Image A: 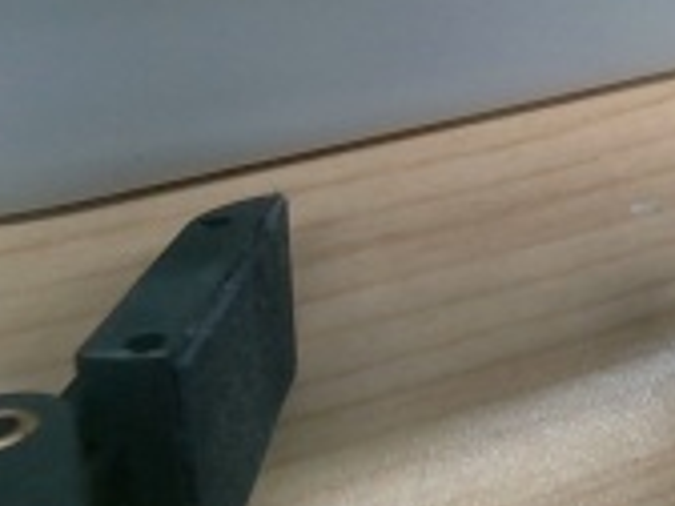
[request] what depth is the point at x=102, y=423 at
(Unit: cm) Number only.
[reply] 6.9
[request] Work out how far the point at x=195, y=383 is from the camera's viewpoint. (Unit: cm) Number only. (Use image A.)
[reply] 6.9
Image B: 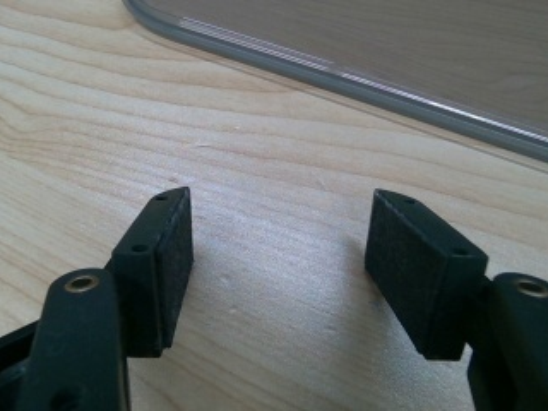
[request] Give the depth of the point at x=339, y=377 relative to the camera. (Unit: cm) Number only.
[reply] 9.3
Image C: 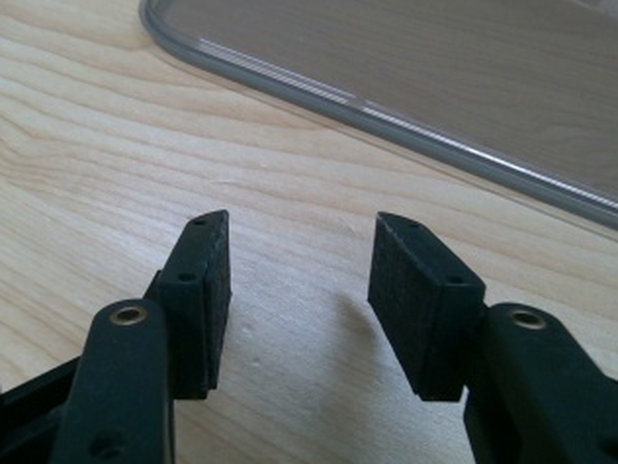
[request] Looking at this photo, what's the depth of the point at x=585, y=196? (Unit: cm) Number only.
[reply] 14.6
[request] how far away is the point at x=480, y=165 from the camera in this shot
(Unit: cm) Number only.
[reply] 14.8
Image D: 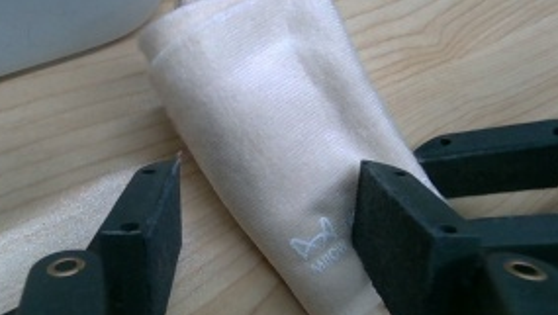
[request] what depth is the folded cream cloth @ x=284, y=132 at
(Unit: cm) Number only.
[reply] 9.5
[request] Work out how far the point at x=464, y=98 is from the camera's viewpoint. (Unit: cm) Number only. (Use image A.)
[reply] 11.7
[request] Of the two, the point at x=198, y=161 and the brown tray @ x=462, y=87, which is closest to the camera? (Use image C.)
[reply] point at x=198, y=161
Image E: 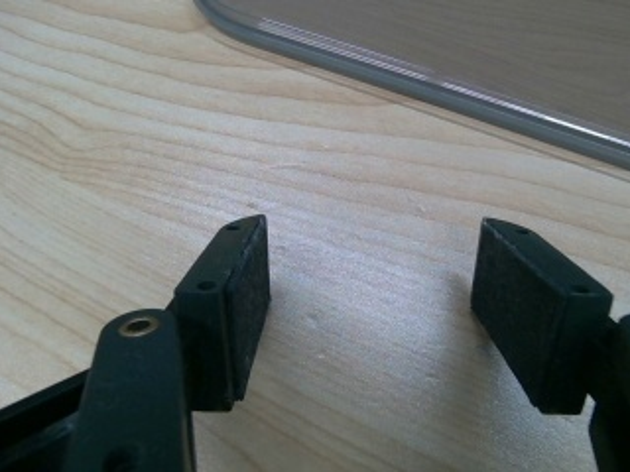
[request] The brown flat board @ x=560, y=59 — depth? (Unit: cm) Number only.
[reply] 14.5
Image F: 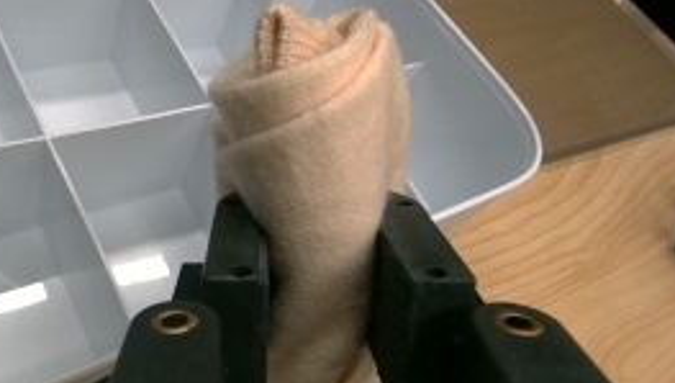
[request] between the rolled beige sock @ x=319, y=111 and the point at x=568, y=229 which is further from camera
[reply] point at x=568, y=229
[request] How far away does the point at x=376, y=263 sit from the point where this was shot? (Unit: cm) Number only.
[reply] 9.4
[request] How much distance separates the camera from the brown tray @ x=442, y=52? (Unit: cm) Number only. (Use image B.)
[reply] 15.5
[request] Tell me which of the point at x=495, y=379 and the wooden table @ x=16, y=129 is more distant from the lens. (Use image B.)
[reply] wooden table @ x=16, y=129
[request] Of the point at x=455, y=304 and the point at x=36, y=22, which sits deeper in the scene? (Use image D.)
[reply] point at x=36, y=22
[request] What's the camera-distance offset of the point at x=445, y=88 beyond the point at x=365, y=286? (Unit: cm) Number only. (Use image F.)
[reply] 18.0
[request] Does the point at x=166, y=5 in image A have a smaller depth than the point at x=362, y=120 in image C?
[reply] yes
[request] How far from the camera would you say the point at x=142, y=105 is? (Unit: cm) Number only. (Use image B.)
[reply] 13.4
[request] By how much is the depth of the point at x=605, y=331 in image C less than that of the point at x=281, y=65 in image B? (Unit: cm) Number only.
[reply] 2.3
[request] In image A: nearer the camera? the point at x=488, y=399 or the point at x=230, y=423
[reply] point at x=230, y=423
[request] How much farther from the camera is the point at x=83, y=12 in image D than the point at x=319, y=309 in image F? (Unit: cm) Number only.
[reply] 2.3
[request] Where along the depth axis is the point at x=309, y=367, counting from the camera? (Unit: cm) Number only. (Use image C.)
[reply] 10.5
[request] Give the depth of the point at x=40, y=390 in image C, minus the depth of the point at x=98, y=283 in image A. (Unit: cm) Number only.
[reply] -5.9
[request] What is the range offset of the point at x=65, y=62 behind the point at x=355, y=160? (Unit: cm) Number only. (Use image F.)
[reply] 16.0
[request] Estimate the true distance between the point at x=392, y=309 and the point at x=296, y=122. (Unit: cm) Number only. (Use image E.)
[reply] 6.8
